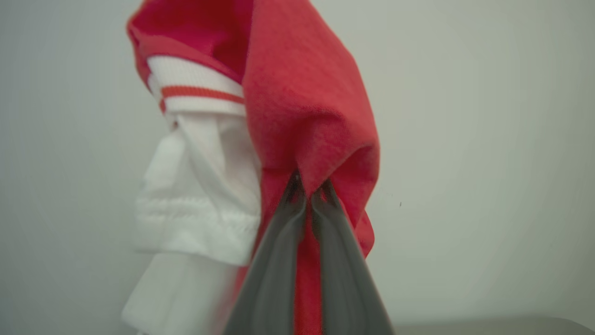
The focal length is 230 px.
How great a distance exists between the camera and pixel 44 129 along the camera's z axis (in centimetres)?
30.3

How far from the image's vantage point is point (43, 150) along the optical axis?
310 mm

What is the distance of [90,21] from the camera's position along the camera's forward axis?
0.893 feet
